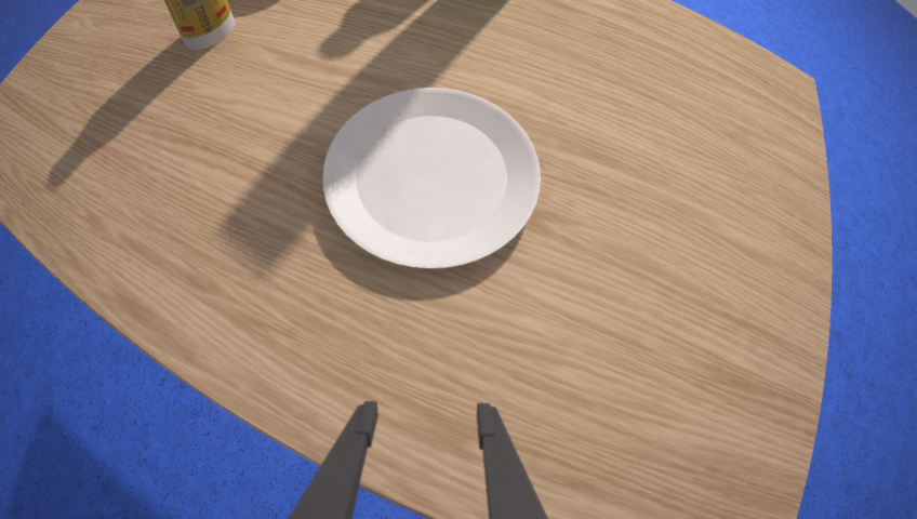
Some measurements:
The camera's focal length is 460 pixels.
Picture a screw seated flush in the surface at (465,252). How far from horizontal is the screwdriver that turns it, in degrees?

65

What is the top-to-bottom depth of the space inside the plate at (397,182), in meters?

0.008

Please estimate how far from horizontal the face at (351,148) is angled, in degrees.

25

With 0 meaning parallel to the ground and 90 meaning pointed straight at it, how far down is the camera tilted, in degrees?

67

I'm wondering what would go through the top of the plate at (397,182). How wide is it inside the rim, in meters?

0.132

